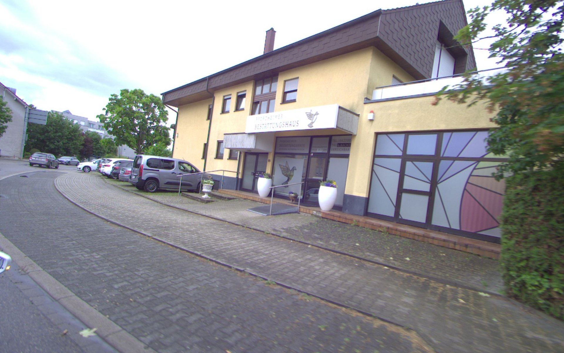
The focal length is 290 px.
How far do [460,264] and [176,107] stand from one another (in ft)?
85.2

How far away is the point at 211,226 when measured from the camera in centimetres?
792

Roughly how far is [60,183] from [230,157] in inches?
354

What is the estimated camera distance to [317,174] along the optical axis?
16667 mm

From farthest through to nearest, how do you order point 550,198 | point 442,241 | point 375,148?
point 375,148
point 442,241
point 550,198

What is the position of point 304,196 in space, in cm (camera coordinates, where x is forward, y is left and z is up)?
(1256, -92, -52)

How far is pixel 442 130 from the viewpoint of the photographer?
8590mm

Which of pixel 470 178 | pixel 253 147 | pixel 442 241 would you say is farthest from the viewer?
pixel 253 147

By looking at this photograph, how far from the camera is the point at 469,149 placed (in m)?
8.13

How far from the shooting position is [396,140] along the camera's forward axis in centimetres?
981

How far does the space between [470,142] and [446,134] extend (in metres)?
0.67

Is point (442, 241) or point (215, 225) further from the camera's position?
point (215, 225)

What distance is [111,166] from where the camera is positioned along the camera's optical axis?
21733mm

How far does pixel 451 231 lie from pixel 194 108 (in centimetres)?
2063

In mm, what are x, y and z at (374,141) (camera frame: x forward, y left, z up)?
(10209, -3212, 1464)

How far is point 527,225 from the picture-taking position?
4.12 metres

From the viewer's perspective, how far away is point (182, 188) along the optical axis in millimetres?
15549

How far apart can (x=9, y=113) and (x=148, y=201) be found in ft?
134

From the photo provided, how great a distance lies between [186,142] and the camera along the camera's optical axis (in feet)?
78.9

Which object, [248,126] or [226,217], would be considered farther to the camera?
[248,126]

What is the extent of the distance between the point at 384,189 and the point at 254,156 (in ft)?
28.1

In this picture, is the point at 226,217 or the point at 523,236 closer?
the point at 523,236

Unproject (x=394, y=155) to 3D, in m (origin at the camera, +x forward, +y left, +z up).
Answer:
(9.72, -3.73, 0.93)
